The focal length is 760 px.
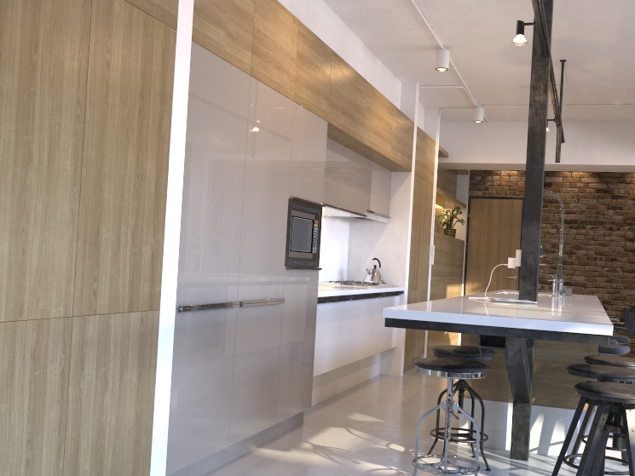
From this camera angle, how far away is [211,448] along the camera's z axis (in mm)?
3633

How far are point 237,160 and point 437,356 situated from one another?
150 centimetres

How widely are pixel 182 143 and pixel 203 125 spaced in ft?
0.65

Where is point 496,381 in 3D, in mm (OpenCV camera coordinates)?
(1082, 871, 4514)

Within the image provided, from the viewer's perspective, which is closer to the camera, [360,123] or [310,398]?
[310,398]

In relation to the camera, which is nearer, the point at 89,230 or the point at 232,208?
the point at 89,230

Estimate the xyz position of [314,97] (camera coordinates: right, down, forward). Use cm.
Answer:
(-2, -88, 473)

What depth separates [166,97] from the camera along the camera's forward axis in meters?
3.13

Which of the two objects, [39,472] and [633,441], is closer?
[39,472]

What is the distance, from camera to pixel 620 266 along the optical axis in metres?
10.1

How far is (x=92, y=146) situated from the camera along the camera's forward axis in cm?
269

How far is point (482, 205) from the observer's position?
10.7 meters

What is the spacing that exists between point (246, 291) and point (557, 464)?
5.82 feet

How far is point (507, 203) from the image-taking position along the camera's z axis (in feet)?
34.8

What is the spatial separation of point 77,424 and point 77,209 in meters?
0.75

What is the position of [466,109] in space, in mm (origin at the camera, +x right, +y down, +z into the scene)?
(1657, -1429, 8367)

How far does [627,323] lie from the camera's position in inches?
261

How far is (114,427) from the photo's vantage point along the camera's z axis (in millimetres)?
2877

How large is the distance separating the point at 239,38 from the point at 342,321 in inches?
100

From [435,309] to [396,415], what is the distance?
8.64ft

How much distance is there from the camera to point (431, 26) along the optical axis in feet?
18.5

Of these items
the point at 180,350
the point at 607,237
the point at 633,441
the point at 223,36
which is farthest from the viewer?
the point at 607,237

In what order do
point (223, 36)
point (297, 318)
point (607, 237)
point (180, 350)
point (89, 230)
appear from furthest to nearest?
point (607, 237)
point (297, 318)
point (223, 36)
point (180, 350)
point (89, 230)
